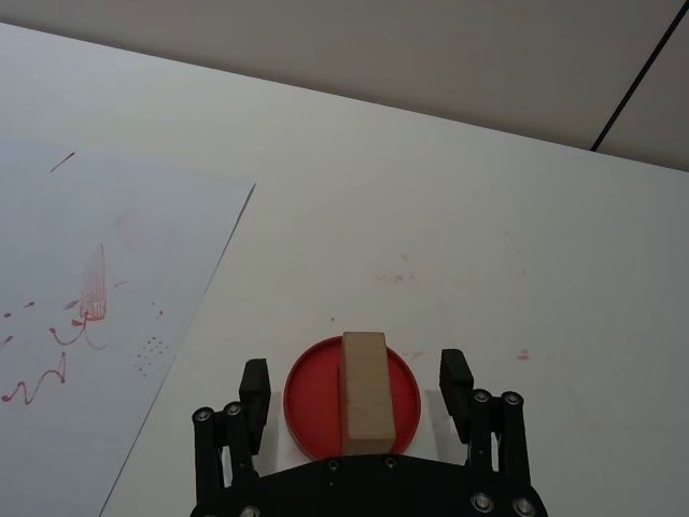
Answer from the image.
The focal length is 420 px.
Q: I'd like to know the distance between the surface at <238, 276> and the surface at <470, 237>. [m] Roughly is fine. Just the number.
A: 0.16
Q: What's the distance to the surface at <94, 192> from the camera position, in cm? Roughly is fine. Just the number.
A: 27
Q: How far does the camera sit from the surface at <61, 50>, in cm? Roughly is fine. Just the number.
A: 36
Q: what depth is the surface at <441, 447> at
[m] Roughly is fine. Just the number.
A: 0.20
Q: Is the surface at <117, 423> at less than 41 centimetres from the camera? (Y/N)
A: Y.
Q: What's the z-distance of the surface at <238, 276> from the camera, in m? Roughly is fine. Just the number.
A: 0.25
